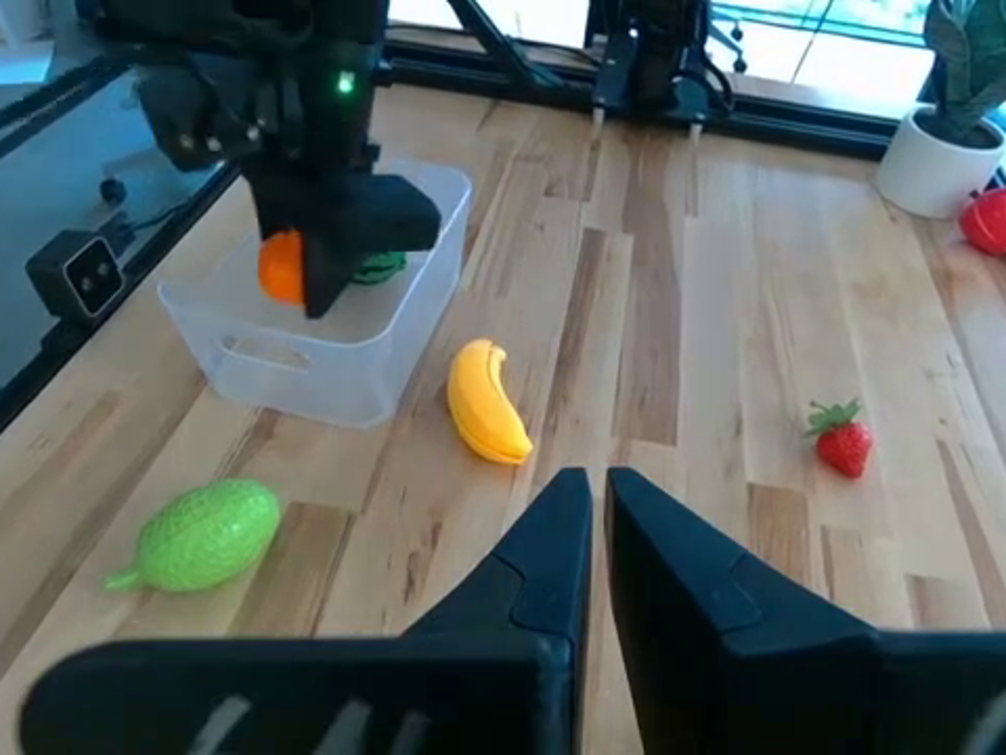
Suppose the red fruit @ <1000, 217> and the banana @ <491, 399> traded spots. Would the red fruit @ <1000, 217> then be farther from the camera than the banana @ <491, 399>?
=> No.
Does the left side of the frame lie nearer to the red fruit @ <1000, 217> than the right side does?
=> No.
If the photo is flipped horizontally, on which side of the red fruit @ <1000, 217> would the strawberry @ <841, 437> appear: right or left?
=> Right.
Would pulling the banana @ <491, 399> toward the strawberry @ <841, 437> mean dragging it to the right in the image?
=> Yes.
